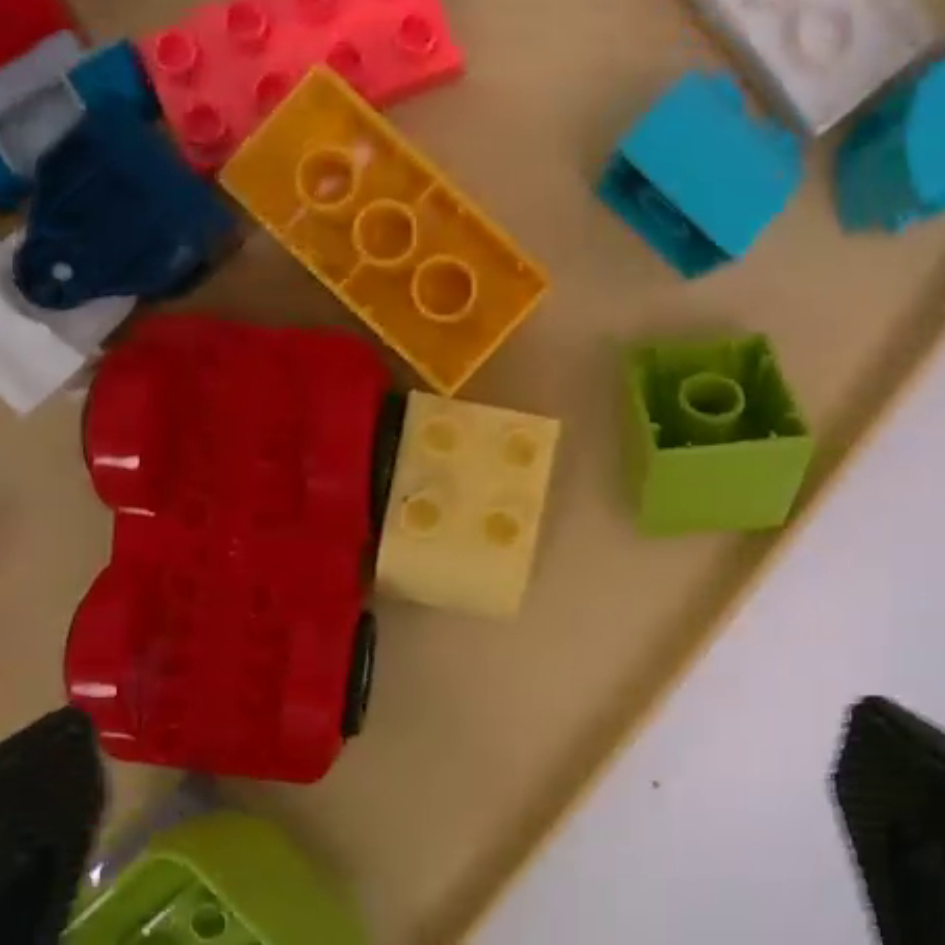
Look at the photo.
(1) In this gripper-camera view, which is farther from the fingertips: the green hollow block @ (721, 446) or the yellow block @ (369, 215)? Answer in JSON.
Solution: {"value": "yellow block"}
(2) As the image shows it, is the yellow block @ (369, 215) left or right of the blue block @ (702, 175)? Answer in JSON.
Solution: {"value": "left"}
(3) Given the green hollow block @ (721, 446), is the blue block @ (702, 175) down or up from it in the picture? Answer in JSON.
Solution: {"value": "up"}
